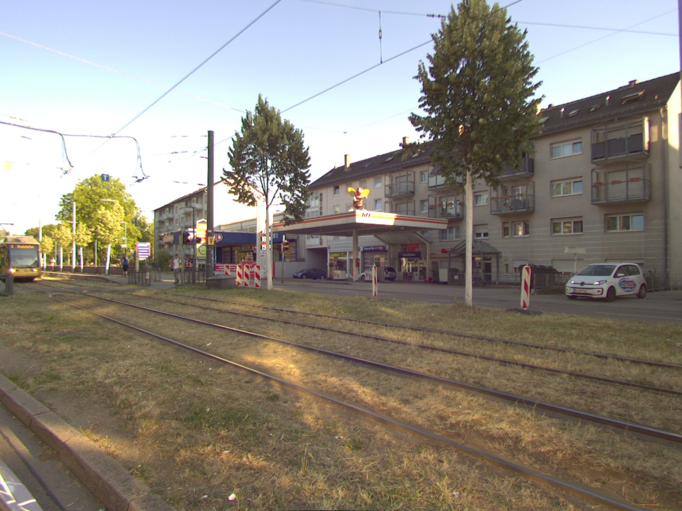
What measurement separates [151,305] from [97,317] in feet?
10.7

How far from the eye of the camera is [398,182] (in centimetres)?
4633

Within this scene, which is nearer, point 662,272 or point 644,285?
point 644,285

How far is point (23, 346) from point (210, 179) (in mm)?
17243

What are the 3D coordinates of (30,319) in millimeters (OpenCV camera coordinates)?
(-7568, 1514, 10181)

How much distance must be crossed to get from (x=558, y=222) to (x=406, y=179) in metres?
16.3

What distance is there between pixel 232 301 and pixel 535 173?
93.9ft

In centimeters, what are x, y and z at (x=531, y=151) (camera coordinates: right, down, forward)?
(475, -254, 1075)

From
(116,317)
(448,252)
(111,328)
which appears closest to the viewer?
(111,328)

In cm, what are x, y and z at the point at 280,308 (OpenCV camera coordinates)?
(-192, 164, 1336)

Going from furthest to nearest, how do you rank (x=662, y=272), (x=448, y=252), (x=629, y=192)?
(x=448, y=252) > (x=629, y=192) > (x=662, y=272)

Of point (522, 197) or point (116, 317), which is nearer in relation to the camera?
point (116, 317)

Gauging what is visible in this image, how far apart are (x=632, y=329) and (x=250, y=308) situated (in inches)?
393

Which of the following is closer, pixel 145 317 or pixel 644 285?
pixel 145 317

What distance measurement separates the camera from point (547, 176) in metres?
34.1

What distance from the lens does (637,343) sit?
7.22 m

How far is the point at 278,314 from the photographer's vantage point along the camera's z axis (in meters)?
12.1

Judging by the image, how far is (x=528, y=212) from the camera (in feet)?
115

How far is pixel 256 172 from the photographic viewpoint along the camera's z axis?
1661cm

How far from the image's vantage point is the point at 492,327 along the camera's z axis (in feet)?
29.4

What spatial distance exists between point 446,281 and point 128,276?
25.7 metres

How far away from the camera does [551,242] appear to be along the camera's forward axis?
33.8 meters

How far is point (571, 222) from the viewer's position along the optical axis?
33.3 m
